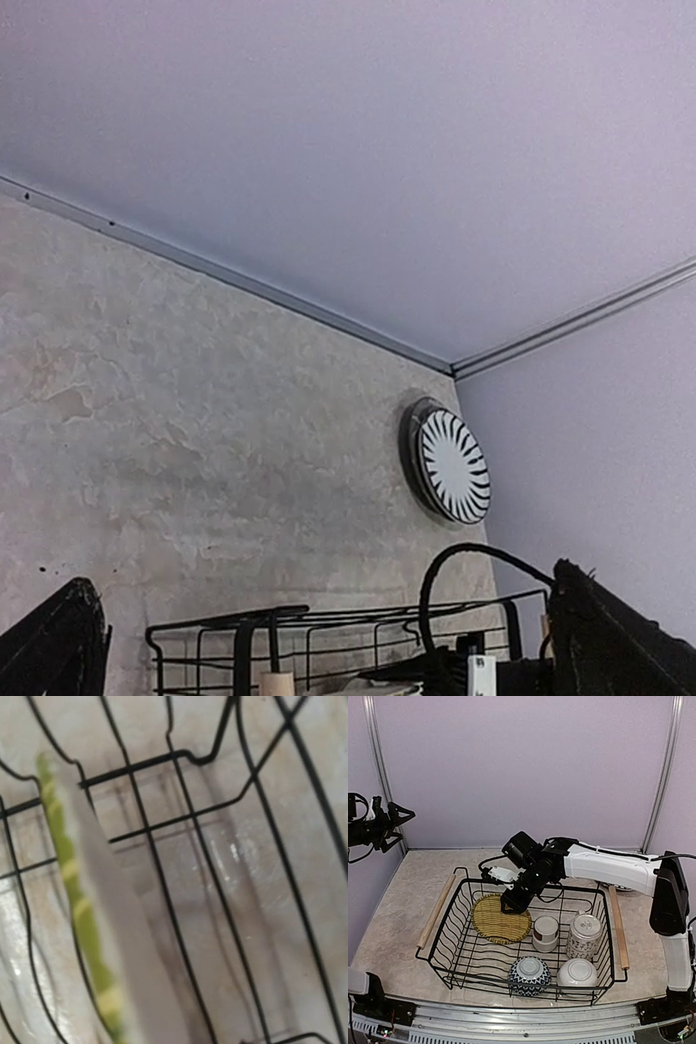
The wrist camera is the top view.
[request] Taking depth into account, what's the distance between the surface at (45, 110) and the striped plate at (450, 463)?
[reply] Close to 76.9 centimeters.
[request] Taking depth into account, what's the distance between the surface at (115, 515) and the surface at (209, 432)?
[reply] Close to 14.1 centimeters.
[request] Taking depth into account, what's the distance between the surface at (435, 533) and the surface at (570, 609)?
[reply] Close to 74.4 centimeters.
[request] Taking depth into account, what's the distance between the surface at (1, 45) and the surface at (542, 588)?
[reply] Close to 111.1 centimeters.
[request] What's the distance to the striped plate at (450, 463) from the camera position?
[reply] About 85.8 centimeters from the camera.
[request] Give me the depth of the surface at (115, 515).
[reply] Maybe 39.3 centimeters.
